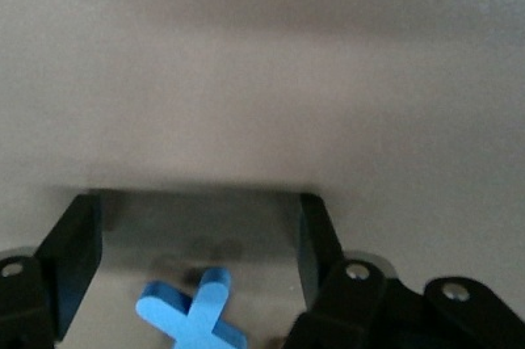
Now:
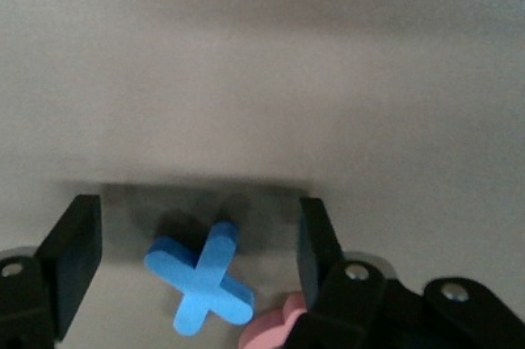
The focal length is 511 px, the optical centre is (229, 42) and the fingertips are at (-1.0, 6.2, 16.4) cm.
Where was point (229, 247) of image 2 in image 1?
[221, 294]
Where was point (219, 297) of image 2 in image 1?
[212, 341]
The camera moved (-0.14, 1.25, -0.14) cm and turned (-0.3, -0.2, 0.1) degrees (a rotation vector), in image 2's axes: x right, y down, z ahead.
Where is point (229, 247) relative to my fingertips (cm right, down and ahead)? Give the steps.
Match in image 1: (221, 294)
Lens distortion: small
Corrected for the turn = (221, 294) rotated by (0.3, 0.2, -0.1) degrees = (223, 291)
Shift in y = 291 - 247 = 44 px
Pixels from centre = 291 - 42 = 249 px
Depth = (focal length * move down - pixels from centre * move ahead) / shift = (511 * 1.25 - 249 * (-0.14)) / 44 = (638.75 - (-34.86)) / 44 = 673.61 / 44 = 15.3 cm
Right of the camera = (x - centre x) * depth / focal length = (229 - 229) * 15.3 / 511 = 0.0 cm
Down from the camera = (y - centre y) * depth / focal length = (247 - 42) * 15.3 / 511 = 6.1 cm
From the fingertips = (right, down, depth) - fingertips = (0.0, 6.1, 15.3) - (-1.0, 6.2, 16.4) = (1.0, -0.1, -1.1) cm
Between the fingers? yes
